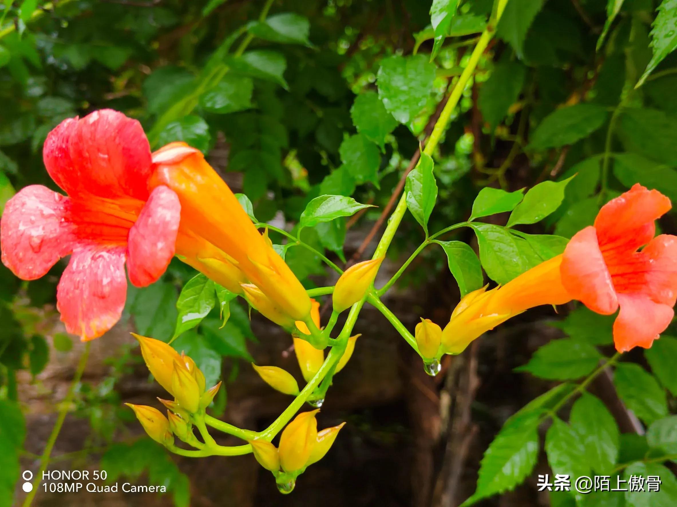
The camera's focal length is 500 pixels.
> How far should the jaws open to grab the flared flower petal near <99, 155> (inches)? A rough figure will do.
About 1 in.
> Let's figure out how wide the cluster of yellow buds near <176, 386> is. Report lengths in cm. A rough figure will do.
Around 3 cm across.
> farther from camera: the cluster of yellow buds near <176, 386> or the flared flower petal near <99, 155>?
That would be the cluster of yellow buds.
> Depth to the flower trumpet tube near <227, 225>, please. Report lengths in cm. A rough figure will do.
Approximately 13 cm.
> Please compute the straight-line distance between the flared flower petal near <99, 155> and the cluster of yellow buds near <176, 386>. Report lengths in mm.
They're about 65 mm apart.
